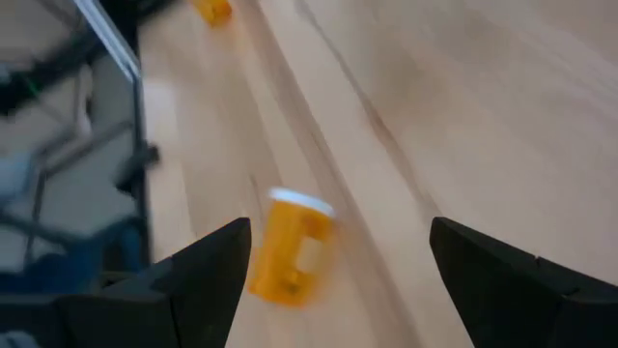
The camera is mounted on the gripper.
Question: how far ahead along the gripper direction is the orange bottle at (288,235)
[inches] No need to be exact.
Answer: 3

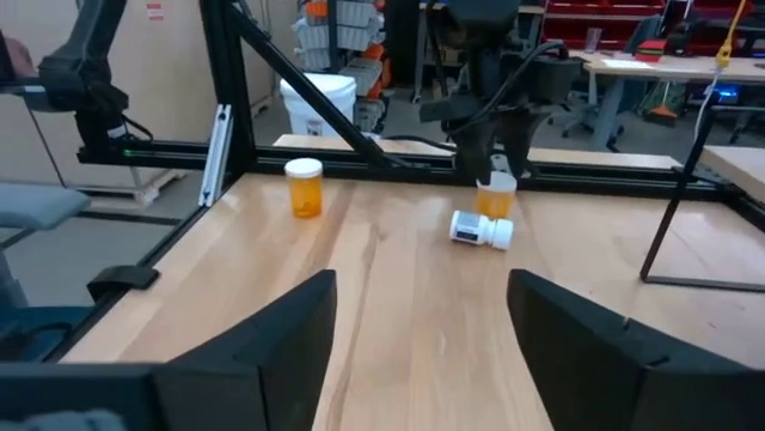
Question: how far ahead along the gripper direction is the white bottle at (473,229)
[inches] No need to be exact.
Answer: 12

